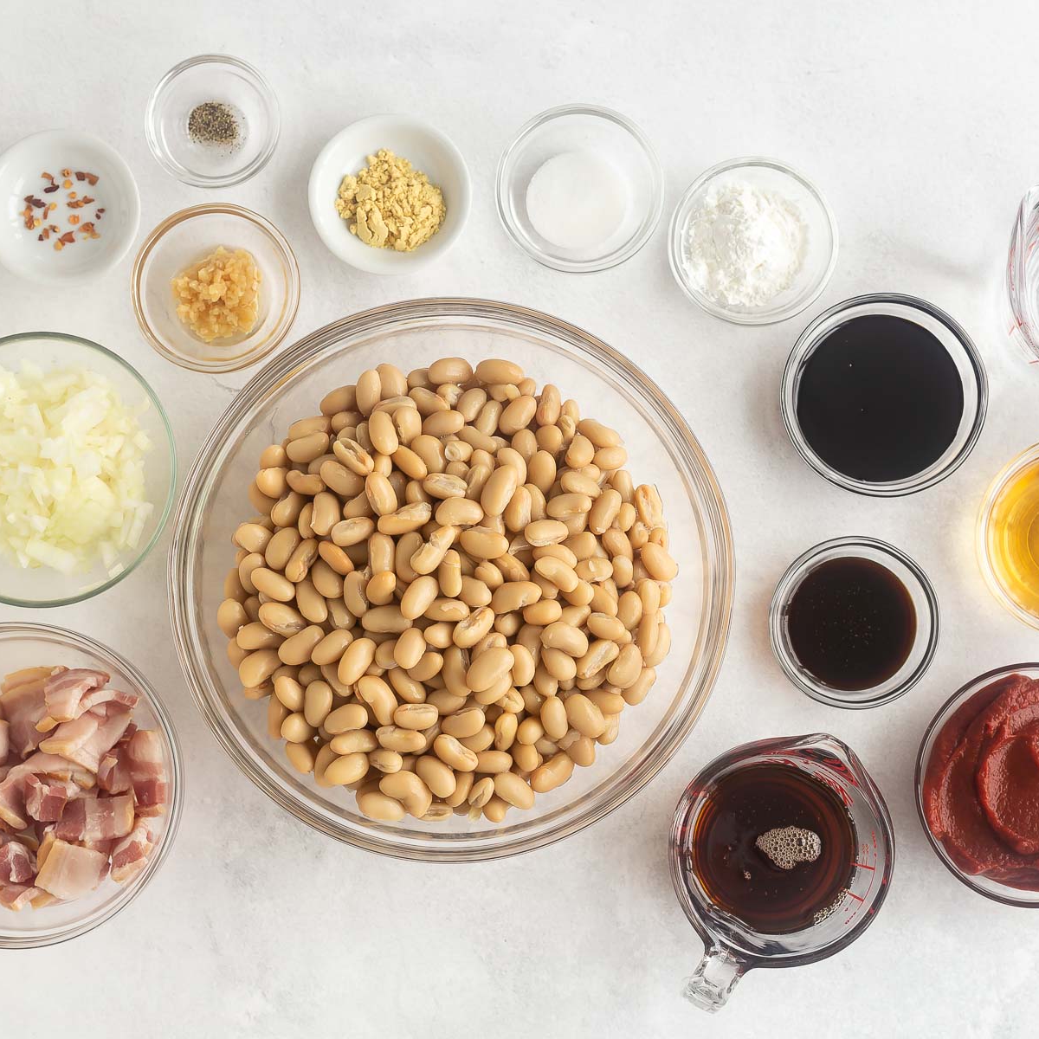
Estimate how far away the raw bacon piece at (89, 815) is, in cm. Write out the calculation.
Edge pixels: (55, 824), (134, 819)
Real span ≈ 3.4 cm
Span in pixels = sqrt((134 - 55)^2 + (824 - 819)^2) = 79 px
Focal length ≈ 1860 px
Distance = focal length * real span / span in pixels = 1860 * 3.4 / 79 = 80.1 cm
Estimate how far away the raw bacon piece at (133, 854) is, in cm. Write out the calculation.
Edge pixels: (154, 828), (111, 879)
Real span ≈ 2.8 cm
Span in pixels = sqrt((154 - 111)^2 + (879 - 828)^2) = 67 px
Distance = focal length * real span / span in pixels = 1860 * 2.8 / 67 = 77.7 cm
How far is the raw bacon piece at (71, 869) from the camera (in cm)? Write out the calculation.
Edge pixels: (39, 864), (100, 883)
Real span ≈ 2.7 cm
Span in pixels = sqrt((100 - 39)^2 + (883 - 864)^2) = 64 px
Distance = focal length * real span / span in pixels = 1860 * 2.7 / 64 = 78.5 cm
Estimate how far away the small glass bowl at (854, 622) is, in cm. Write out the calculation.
Edge pixels: (854, 536), (854, 709)
Real span ≈ 7.7 cm
Span in pixels = 709 - 536 = 173 px
Distance = focal length * real span / span in pixels = 1860 * 7.7 / 173 = 82.8 cm
